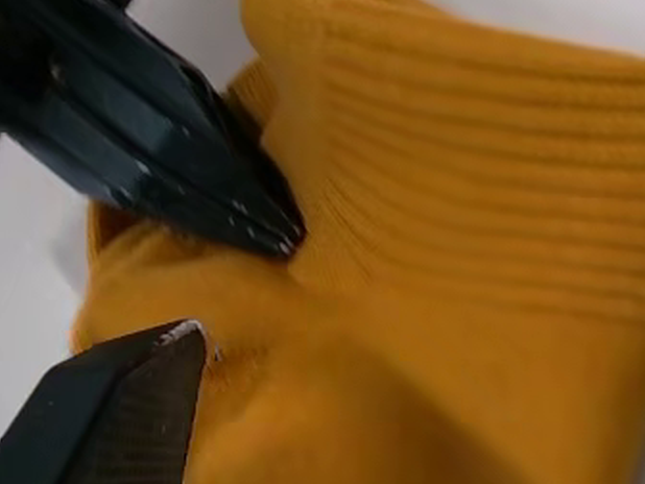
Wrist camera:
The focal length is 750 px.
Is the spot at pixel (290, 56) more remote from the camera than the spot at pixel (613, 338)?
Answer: yes
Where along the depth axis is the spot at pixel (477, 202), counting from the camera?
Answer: about 10.7 centimeters
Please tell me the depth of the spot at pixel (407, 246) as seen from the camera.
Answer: about 11.6 centimeters
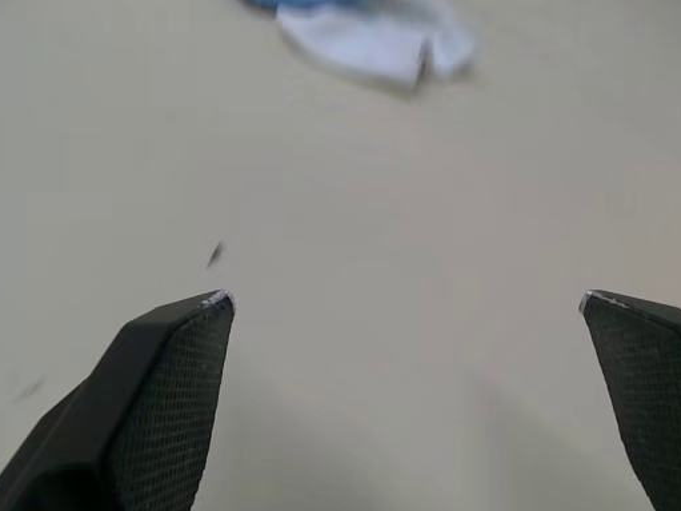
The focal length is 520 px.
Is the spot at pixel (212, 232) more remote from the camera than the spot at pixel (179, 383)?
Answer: yes
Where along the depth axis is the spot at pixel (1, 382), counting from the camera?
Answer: about 13.5 centimeters
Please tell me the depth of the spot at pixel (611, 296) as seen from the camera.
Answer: about 9.3 centimeters
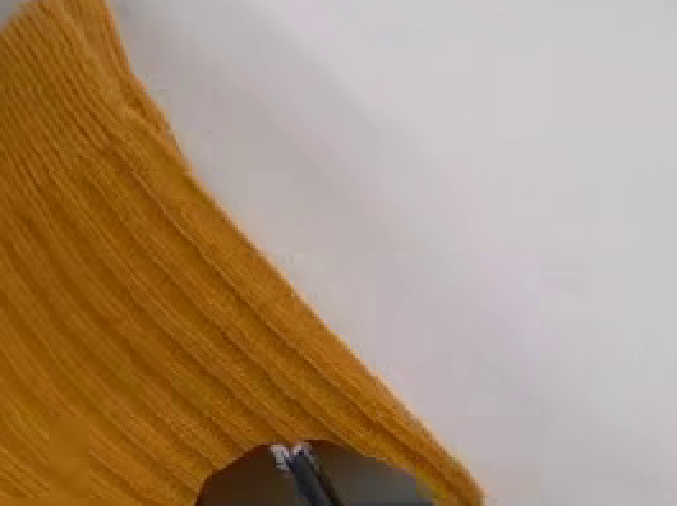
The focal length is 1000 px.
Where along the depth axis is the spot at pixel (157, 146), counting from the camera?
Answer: about 10.9 centimeters
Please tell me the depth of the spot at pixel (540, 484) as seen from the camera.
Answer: about 11.8 centimeters
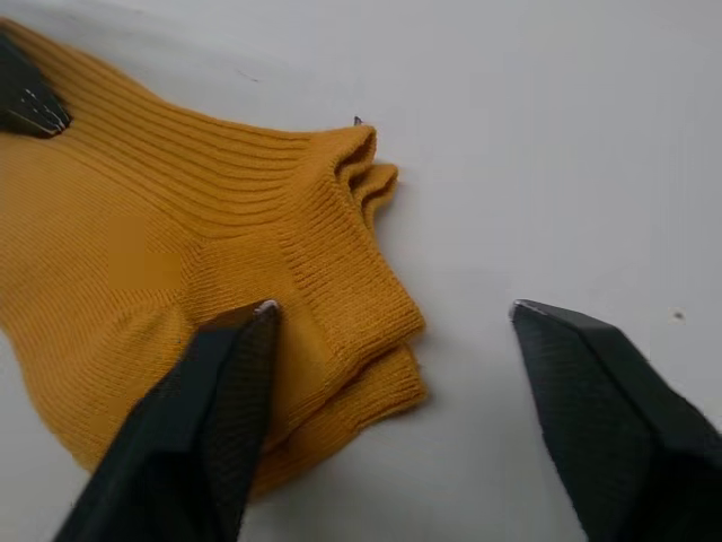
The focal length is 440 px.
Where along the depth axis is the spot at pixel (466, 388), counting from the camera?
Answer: about 9.5 centimeters
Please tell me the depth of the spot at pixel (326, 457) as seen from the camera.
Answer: about 9.1 centimeters
